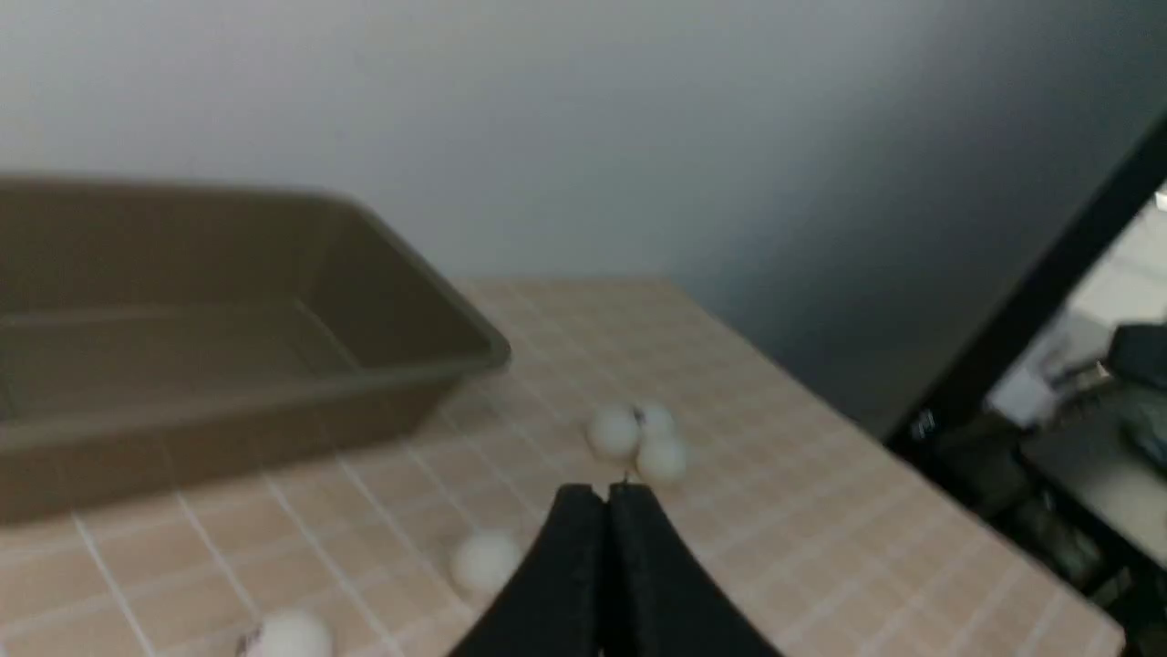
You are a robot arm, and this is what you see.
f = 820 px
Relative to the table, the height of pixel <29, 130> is 9.5 centimeters.
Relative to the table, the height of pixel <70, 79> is 13.0 centimeters.
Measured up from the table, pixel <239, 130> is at 11.5 centimeters.
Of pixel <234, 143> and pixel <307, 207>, pixel <234, 143> is higher.
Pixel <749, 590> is 0.0 centimeters above the table.
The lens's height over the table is 33.8 centimeters.
